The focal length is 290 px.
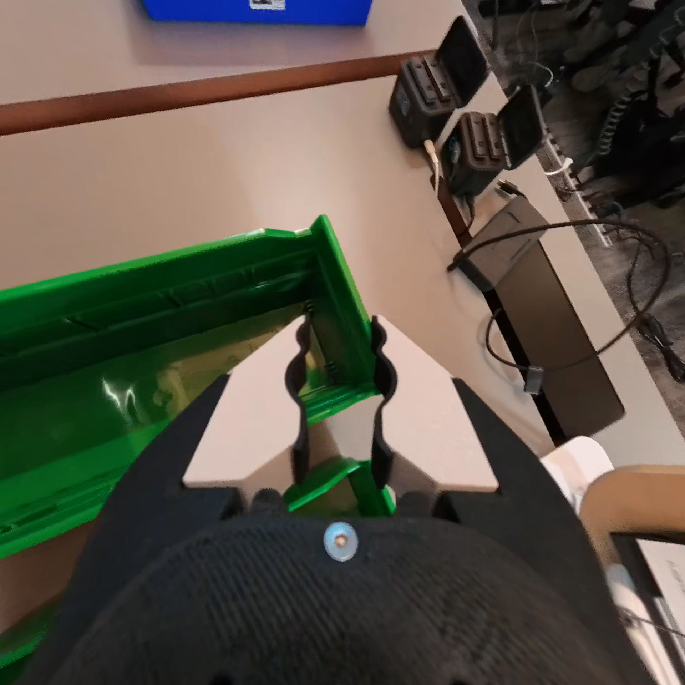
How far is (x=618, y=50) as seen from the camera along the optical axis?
1465mm

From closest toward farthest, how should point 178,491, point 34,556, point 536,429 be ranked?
point 178,491, point 34,556, point 536,429

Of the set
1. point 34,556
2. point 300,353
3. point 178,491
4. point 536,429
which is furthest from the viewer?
point 536,429

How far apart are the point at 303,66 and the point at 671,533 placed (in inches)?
21.21

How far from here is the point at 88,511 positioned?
12.8 centimetres

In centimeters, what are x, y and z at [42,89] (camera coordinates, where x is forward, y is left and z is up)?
(29.4, 30.7, 26.0)

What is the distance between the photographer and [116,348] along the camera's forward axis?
21.9 centimetres

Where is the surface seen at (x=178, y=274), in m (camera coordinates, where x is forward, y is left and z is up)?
(0.154, 0.088, 0.037)

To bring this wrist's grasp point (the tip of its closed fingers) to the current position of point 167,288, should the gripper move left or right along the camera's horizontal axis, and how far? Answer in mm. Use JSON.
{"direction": "left", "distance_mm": 99}

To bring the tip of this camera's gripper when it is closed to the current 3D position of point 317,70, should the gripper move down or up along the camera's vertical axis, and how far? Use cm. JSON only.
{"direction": "up", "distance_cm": 33.4}

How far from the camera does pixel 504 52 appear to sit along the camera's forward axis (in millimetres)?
1460

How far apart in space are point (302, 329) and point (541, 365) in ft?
1.138

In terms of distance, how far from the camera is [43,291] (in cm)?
12.7

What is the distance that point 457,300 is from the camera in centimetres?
34.5

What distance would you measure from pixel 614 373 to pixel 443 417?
429 mm

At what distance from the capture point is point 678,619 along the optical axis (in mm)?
153

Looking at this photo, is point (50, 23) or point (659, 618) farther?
point (50, 23)

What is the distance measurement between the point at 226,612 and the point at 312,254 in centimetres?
17.4

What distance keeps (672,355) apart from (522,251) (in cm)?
155.5

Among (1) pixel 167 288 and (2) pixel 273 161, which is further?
(2) pixel 273 161

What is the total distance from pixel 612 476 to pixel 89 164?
0.514 m

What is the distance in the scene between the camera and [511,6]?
1506 millimetres

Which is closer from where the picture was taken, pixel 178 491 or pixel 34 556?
pixel 178 491

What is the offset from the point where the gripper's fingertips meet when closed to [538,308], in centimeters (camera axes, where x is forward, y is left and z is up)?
(21.0, -24.8, 2.9)

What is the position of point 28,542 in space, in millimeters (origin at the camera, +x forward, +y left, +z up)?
(116, 127, -81)

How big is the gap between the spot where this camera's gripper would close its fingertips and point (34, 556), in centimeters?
32.3

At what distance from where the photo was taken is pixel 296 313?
0.903ft
